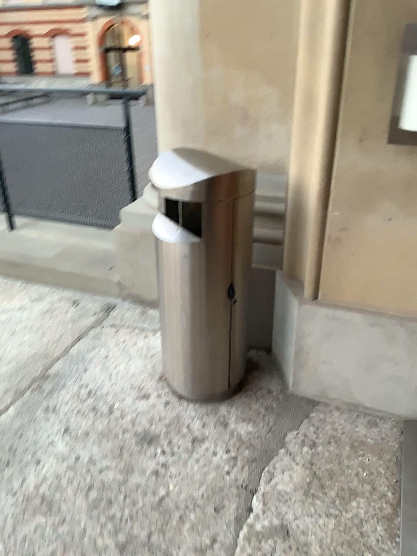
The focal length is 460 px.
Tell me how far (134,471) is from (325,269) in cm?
106

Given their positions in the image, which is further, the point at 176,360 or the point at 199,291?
the point at 176,360

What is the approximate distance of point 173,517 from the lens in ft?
5.14

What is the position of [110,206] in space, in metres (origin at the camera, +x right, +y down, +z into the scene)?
(-0.65, -0.44, 3.11)

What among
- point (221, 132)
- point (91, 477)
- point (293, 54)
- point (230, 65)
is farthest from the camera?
point (221, 132)

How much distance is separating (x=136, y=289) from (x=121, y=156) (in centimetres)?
85

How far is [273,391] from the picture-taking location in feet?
6.90

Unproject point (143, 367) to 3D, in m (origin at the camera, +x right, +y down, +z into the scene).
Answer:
(-0.31, 0.47, 2.26)

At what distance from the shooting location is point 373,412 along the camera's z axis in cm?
198

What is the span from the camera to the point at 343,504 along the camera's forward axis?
1.60 metres

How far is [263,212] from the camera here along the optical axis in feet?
6.97

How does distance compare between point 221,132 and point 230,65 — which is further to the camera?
point 221,132

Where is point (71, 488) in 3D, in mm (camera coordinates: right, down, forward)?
(-492, 784, 1667)

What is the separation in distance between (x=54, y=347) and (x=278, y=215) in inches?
52.5

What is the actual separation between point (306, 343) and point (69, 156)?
2054mm

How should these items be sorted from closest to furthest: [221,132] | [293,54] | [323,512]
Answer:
[323,512] → [293,54] → [221,132]

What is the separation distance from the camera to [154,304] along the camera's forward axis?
2.75m

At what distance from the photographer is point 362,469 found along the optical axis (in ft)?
5.64

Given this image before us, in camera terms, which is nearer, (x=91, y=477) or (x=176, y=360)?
(x=91, y=477)

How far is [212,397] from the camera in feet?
6.71

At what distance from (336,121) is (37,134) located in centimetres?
226

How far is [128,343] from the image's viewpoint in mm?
2439

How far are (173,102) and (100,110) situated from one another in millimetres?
729
